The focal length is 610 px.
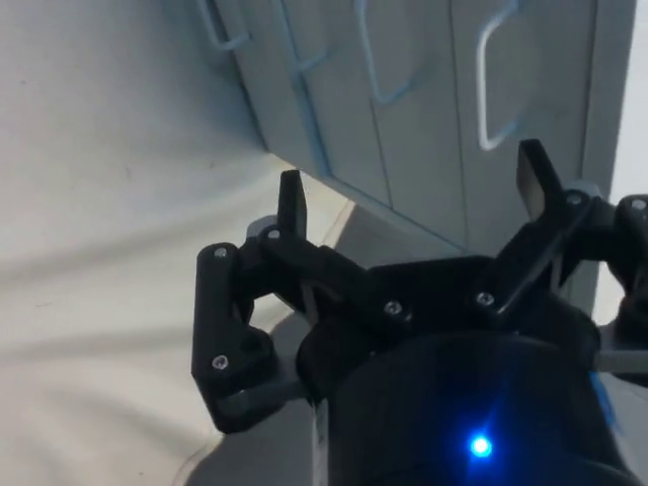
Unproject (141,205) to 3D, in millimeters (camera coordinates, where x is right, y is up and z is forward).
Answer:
(-160, 43, 533)

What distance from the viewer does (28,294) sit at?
0.501 m

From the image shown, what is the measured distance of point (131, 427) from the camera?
641 mm

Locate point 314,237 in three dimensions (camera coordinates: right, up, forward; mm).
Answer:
(-14, 19, 693)

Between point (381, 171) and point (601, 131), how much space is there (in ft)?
0.650

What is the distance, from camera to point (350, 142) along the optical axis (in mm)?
465

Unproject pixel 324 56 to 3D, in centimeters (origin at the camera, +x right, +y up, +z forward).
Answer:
(-0.2, 13.3, 41.4)

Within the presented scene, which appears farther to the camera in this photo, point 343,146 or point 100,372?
point 100,372

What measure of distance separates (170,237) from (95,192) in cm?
8.7

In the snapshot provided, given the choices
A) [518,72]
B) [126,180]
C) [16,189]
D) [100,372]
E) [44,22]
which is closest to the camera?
[518,72]

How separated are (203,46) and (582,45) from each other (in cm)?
33.2

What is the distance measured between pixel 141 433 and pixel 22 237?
0.888 feet

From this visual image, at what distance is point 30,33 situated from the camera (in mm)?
419

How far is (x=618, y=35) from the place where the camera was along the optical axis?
9.47 inches

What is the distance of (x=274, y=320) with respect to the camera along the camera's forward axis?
0.706 m

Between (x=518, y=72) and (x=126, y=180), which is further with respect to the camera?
(x=126, y=180)

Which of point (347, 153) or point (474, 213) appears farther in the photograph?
point (347, 153)

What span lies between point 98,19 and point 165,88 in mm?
73

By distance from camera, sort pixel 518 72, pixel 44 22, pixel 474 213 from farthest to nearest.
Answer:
1. pixel 44 22
2. pixel 474 213
3. pixel 518 72

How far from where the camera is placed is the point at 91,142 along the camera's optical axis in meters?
0.480

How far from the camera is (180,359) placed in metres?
0.646

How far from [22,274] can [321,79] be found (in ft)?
0.916

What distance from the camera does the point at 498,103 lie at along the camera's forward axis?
0.316 m
